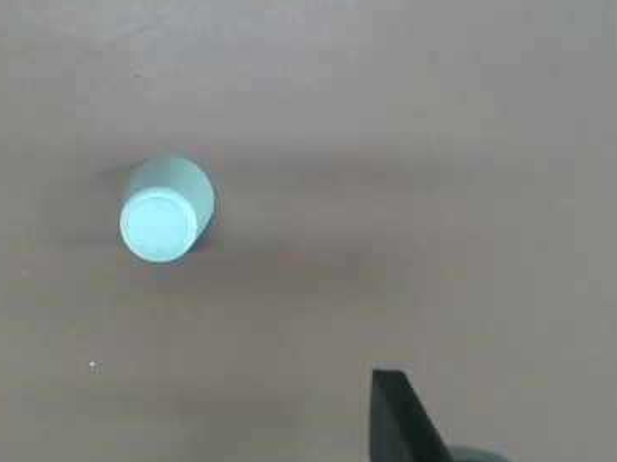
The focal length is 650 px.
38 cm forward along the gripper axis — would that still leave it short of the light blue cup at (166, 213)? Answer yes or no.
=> no
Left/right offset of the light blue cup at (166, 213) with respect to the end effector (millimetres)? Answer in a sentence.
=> Lining my fingers up with the light blue cup at (166, 213) takes a sideways move of 31 mm left.
